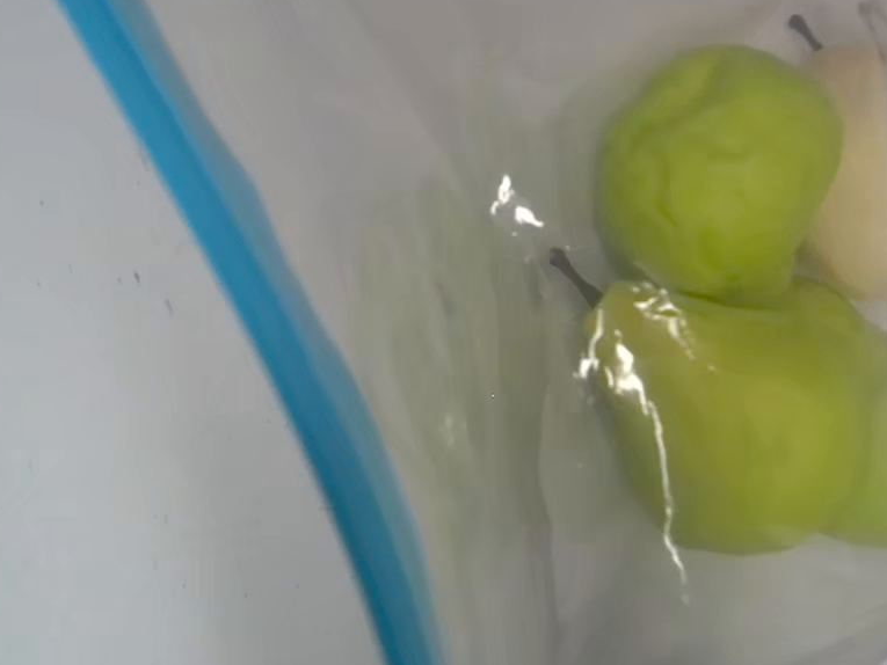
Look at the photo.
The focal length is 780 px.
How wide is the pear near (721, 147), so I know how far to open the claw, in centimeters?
6.6
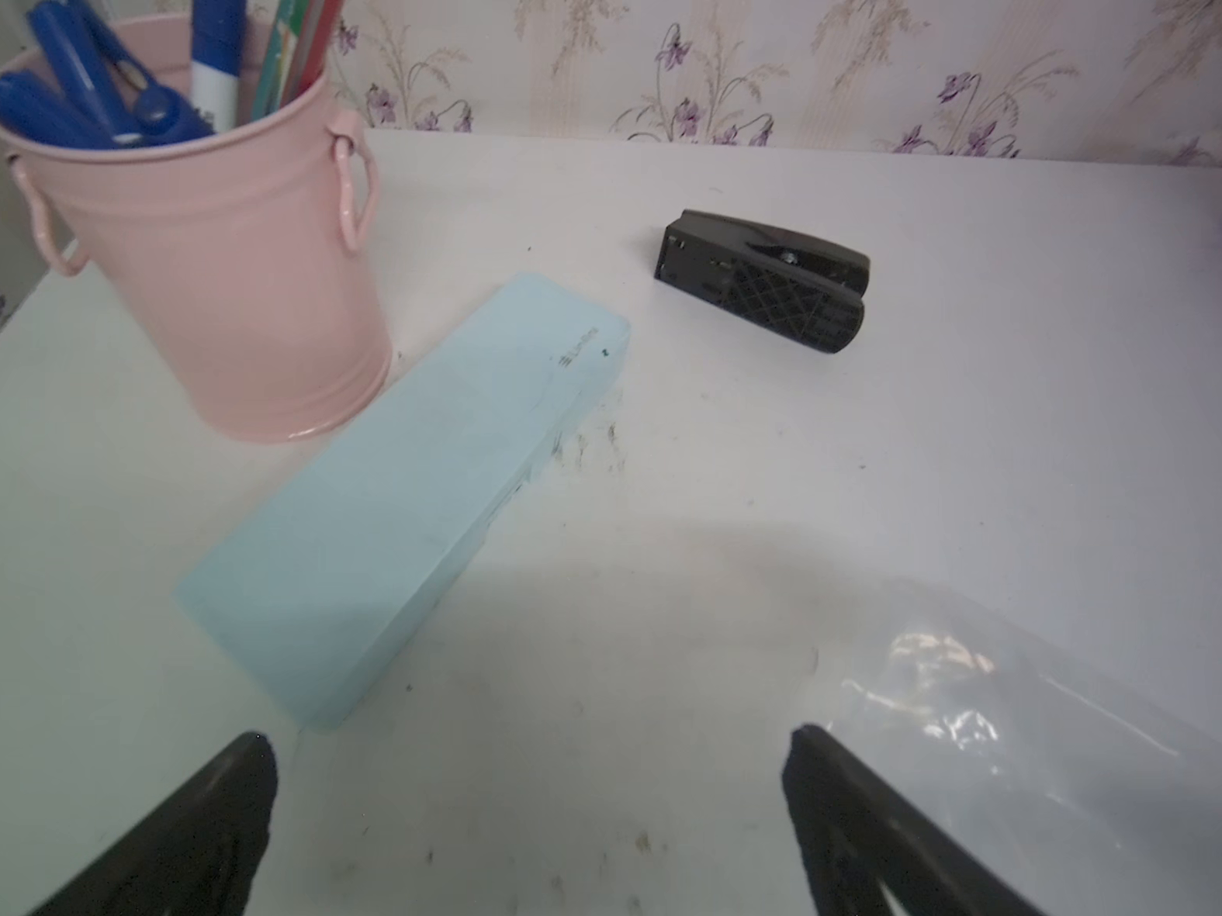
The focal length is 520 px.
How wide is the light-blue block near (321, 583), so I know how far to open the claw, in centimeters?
6.8
